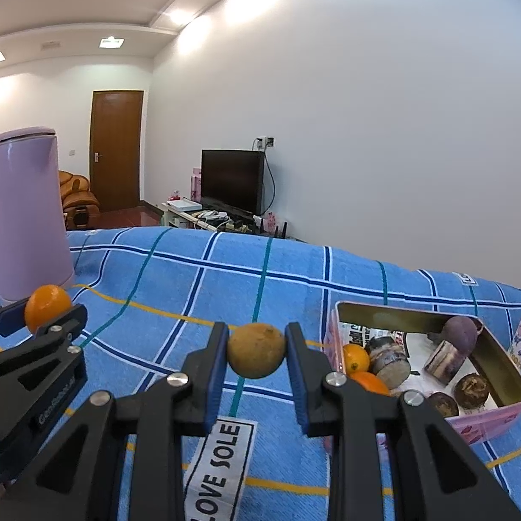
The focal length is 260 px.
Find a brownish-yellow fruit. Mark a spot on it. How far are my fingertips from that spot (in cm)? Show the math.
Where the fingertips would meet: pixel (256, 336), depth ≈ 12.9 cm
Brownish-yellow fruit: pixel (256, 350), depth ≈ 10.2 cm
Ahead = object depth − fingertip depth = 10.2 − 12.9 = -2.7 cm
Right of the fingertips ≈ 0.0 cm
Down from the fingertips ≈ -0.2 cm
Distance = √(ahead² + right² + down²) = √((-2.7)² + 0.0² + (-0.2)²) = 2.7 cm
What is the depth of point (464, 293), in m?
0.276
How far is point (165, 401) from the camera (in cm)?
6.6
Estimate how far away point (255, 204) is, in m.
1.752
